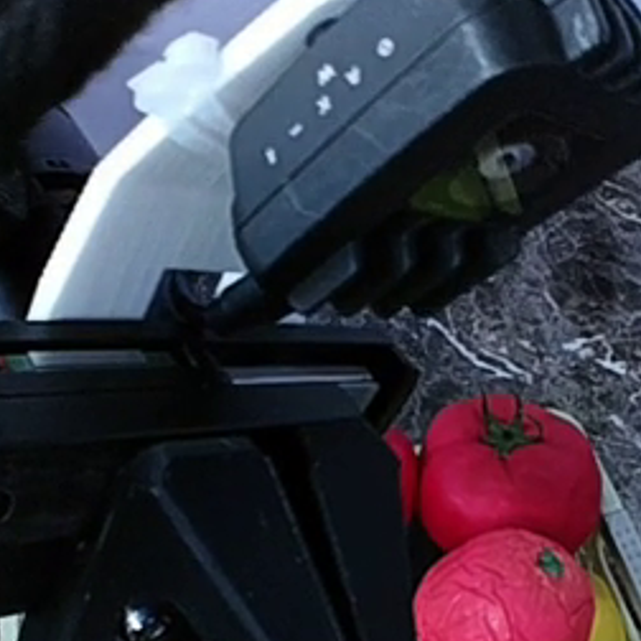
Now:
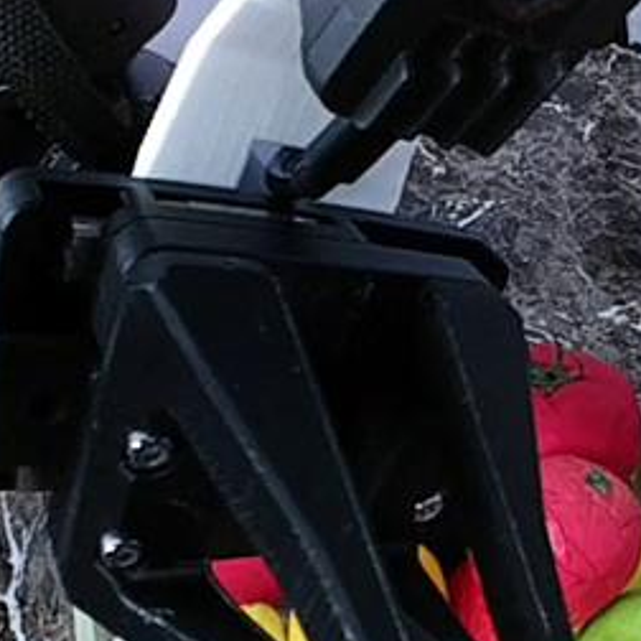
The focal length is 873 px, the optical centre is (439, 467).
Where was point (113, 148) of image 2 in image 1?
[15, 244]
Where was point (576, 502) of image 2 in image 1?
[524, 587]
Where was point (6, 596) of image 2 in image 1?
out of view
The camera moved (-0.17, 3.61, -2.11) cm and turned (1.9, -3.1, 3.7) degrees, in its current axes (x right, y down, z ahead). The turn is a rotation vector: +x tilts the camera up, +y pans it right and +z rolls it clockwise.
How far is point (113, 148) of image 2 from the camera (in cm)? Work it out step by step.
Same point in image 1: (15, 244)
Lens distortion: too large to triangulate
Depth by eye ≈ 16.4 cm
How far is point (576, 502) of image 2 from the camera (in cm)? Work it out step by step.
Same point in image 1: (524, 587)
Lens distortion: small
Without the rotation = (524, 587) rotated by (-1.9, 3.1, -3.7) degrees = (581, 610)
Shift in y = 610 - 502 = 108 px
Pixels from centre = 610 - 467 = 143 px
Depth = (focal length · move down - pixels from centre · move ahead) / shift = (873 · 3.61 - 143 · (-2.11)) / 108 = (3151.53 - (-301.73)) / 108 = 3453.26 / 108 = 32.0 cm
